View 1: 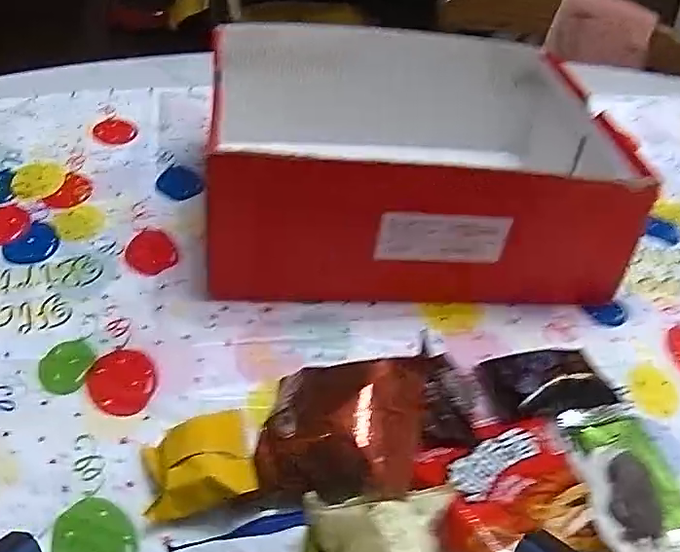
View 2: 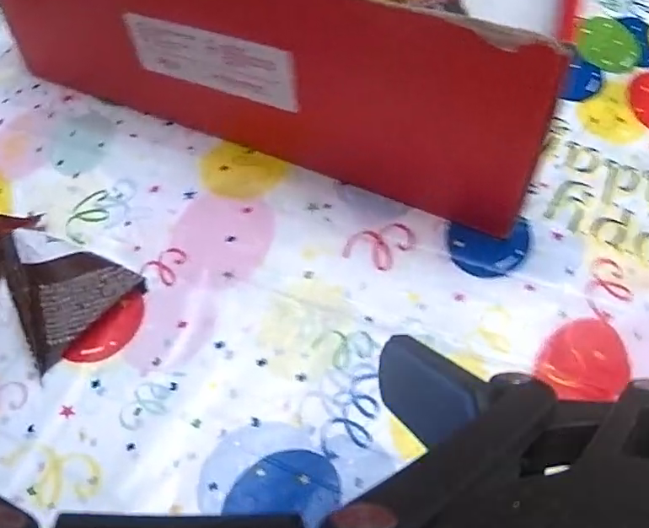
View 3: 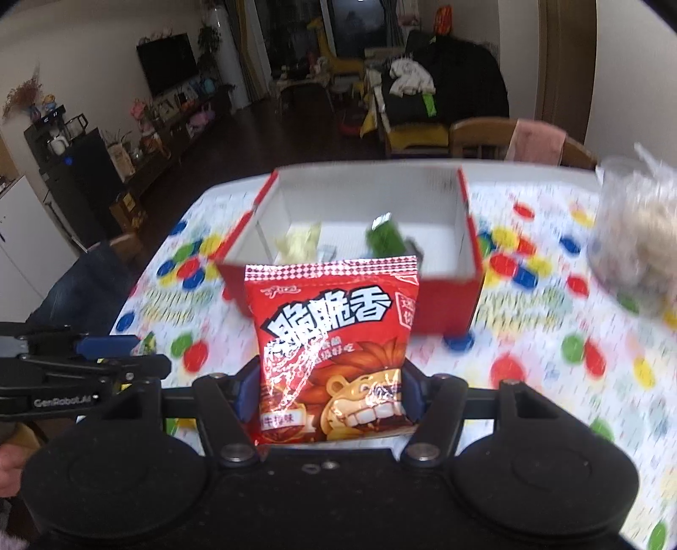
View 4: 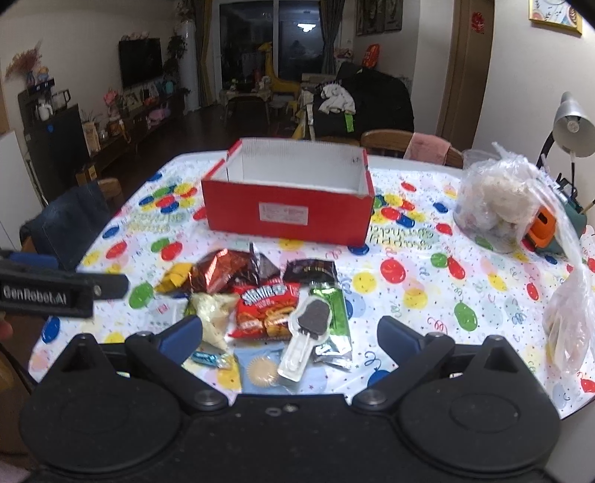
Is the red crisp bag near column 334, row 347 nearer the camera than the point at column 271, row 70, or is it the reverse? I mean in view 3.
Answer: the red crisp bag near column 334, row 347
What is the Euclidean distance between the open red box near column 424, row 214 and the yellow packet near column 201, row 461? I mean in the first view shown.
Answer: 194 millimetres
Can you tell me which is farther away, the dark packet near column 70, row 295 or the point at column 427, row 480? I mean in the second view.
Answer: the dark packet near column 70, row 295
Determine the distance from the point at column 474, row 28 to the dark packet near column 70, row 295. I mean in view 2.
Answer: 173 millimetres
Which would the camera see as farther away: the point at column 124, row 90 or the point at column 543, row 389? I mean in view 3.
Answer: the point at column 124, row 90
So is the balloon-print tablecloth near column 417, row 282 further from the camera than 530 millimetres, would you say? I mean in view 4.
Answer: no
